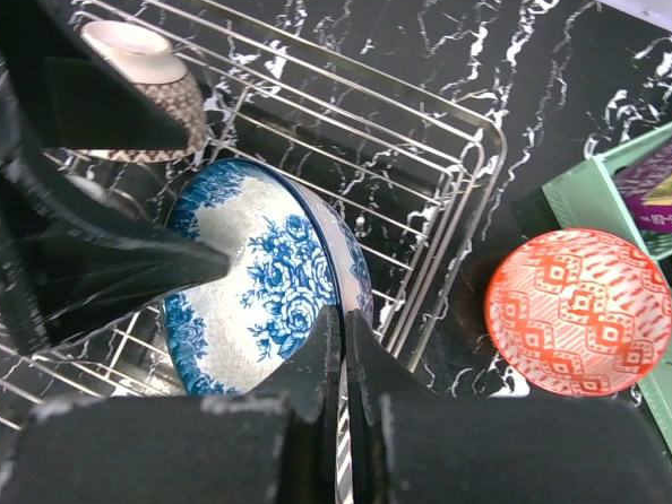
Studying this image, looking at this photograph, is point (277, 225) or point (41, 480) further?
point (277, 225)

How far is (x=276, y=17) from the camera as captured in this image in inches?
16.53

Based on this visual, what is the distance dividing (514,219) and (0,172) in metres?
0.372

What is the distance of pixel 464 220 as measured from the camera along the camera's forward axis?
1.292ft

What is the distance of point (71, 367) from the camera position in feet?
1.309

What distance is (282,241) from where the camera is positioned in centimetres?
19.5

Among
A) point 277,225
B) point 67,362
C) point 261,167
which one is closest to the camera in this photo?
point 261,167

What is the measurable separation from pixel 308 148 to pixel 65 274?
0.912 ft

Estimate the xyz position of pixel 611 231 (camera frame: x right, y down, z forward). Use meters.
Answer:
(0.204, -0.016, 0.320)

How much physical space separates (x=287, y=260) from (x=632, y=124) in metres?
0.372

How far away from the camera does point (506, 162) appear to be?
397 millimetres

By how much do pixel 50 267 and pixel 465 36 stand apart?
1.294ft

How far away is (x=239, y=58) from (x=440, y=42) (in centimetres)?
18.8

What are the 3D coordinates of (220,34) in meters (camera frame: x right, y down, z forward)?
(-0.109, -0.205, 0.421)

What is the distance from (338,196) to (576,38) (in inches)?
10.46

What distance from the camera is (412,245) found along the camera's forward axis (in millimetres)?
394

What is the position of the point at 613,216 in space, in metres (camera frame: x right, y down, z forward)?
(0.199, -0.026, 0.310)

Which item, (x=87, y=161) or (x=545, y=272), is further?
(x=87, y=161)

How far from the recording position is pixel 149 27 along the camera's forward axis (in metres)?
0.424

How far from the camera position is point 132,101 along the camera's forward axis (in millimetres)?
220

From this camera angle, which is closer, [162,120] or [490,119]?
[162,120]

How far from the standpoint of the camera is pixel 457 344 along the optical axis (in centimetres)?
38.4

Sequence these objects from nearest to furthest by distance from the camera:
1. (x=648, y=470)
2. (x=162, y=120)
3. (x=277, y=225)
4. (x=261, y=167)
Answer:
(x=648, y=470), (x=261, y=167), (x=277, y=225), (x=162, y=120)
